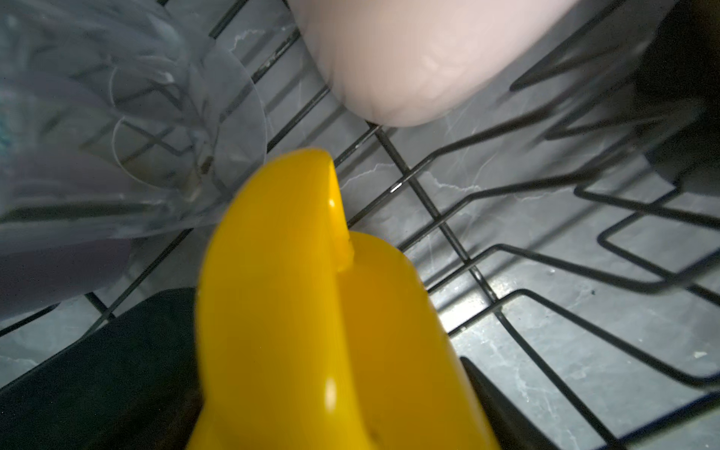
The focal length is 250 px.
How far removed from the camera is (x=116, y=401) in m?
0.080

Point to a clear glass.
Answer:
(134, 116)

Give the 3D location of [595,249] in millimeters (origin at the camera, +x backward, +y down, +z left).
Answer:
(-145, 13, -127)

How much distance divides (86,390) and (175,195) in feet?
0.228

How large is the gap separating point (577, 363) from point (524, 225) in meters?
0.091

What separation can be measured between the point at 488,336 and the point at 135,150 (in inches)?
7.37

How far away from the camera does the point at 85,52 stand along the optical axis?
0.164 ft

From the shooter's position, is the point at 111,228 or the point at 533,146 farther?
the point at 533,146

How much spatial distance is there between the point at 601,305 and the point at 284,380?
0.183 metres

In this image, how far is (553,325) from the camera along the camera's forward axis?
0.156m

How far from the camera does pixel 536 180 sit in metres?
0.138

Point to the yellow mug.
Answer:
[311,292]

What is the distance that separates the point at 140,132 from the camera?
0.199ft

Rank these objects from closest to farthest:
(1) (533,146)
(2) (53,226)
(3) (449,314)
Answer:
1. (2) (53,226)
2. (1) (533,146)
3. (3) (449,314)

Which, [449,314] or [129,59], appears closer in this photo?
[129,59]

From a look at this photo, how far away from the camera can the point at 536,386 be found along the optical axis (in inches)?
6.50

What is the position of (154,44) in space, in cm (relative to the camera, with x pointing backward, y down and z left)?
(-6.7, -4.6, 5.7)

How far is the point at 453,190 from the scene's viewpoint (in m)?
0.141

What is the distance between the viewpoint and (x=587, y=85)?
0.125 m
